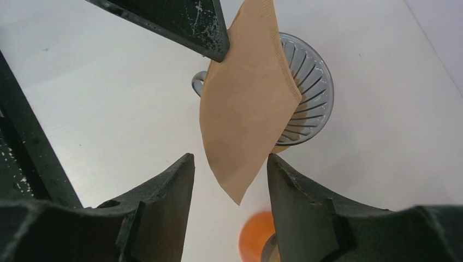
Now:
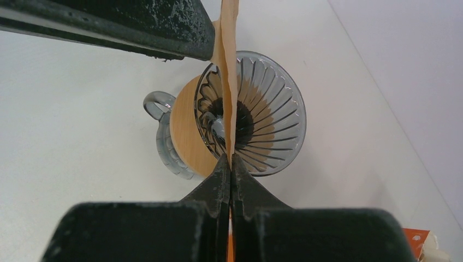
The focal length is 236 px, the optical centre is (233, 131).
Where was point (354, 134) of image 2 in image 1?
[414, 135]
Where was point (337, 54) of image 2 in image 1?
[401, 47]
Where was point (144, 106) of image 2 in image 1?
[192, 84]
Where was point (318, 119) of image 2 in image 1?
[369, 115]
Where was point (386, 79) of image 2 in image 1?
out of view
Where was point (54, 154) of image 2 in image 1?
[122, 119]
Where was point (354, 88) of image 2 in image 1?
[420, 85]
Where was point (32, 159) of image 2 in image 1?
[107, 121]
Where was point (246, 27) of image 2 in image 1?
[298, 18]
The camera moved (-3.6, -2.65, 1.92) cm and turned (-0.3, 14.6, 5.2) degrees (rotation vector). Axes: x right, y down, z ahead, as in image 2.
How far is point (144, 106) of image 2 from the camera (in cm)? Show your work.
Match in image 1: (192, 84)
Lens distortion: small
Without the rotation = (192, 84) rotated by (0.3, -14.6, -5.2) degrees = (121, 86)
Parallax in x = 121 - 144 = -23 px
Pixels from centre = 121 - 233 = -112 px
Depth = (focal length * move right - pixels from centre * move ahead) / parallax = (236 * (-3.6) - (-112) * 1.92) / (-23) = (-849.6 - (-215.04)) / (-23) = -634.56 / (-23) = 27.6 cm
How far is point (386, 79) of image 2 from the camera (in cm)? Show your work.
Match in image 1: out of view, so can't triangulate
Estimated depth ≈ 54.6 cm
